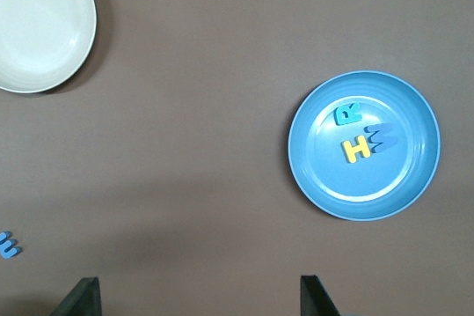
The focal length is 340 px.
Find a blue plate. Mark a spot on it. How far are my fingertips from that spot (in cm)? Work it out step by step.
Where the fingertips would meet: pixel (201, 281), depth ≈ 16.4 cm
Blue plate: pixel (365, 137), depth ≈ 46.4 cm
Ahead = object depth - fingertip depth = 46.4 - 16.4 = 30.0 cm
Right of the fingertips ≈ 20.5 cm
Down from the fingertips ≈ -8.6 cm
Distance = √(ahead² + right² + down²) = √(30.0² + 20.5² + (-8.6)²) = 37.3 cm
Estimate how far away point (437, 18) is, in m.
0.458
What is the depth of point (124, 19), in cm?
47.9
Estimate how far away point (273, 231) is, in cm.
48.1
